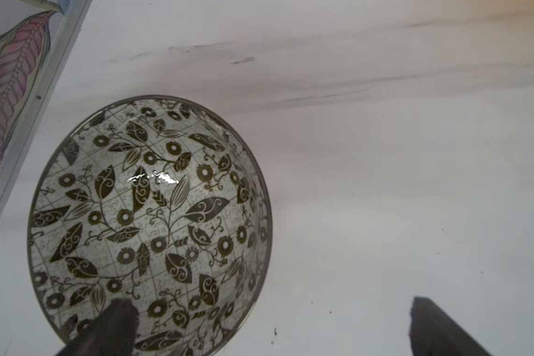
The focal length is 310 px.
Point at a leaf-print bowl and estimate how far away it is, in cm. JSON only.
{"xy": [151, 212], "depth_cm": 19.2}
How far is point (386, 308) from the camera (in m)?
0.18
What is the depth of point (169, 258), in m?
0.19
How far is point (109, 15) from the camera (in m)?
0.23
